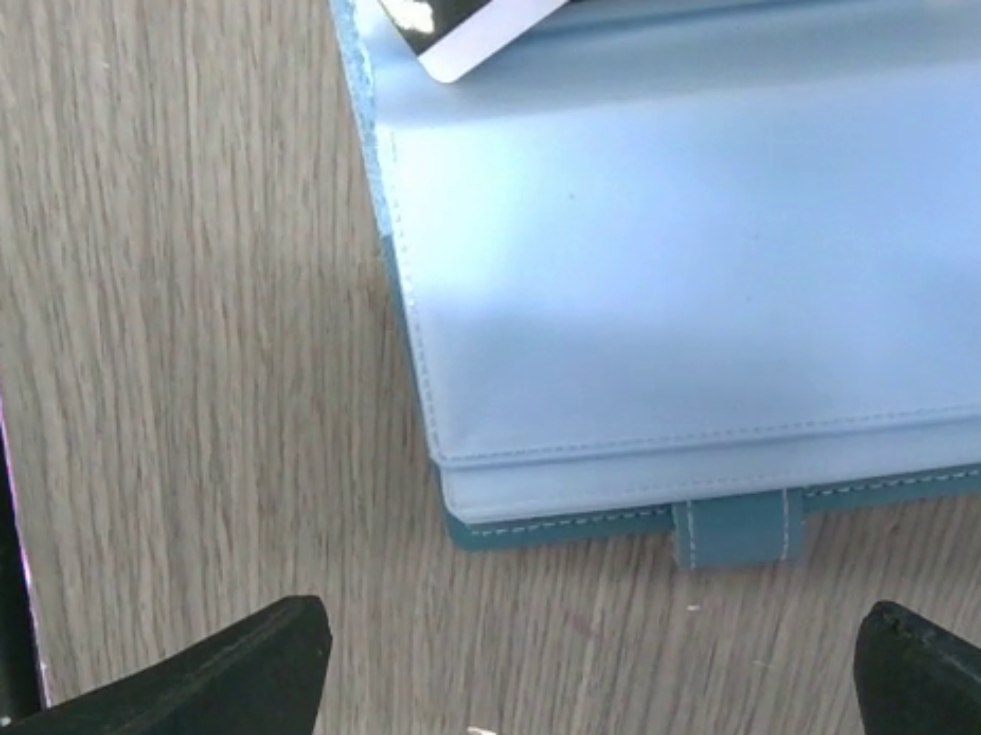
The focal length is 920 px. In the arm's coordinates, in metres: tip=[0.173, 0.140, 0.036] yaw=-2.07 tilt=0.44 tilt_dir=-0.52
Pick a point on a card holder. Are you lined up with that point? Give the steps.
Card holder: pixel (708, 200)
Where the gripper would land: (583, 536)
Gap right in the image ≈ 0.019 m
Gap up in the image ≈ 0.064 m
Image right, in the arm's axes = (cos(yaw), sin(yaw)) = (cos(-2.07), sin(-2.07)) = (-0.479, -0.878)
Image up, in the arm's axes = (-sin(yaw), cos(yaw)) = (0.878, -0.479)
Move = gap right × image right + gap up × image up = 0.019 × (-0.479, -0.878) + 0.064 × (0.878, -0.479) = (0.047, -0.047) m
Target = tip + move = (0.173, 0.140) + (0.047, -0.047) = (0.220, 0.093) m
Length of the move = √(0.047² + (-0.047)²) = 0.066 m
Lined up (within 0.02 m)? 0.066 ≥ 0.02, so no
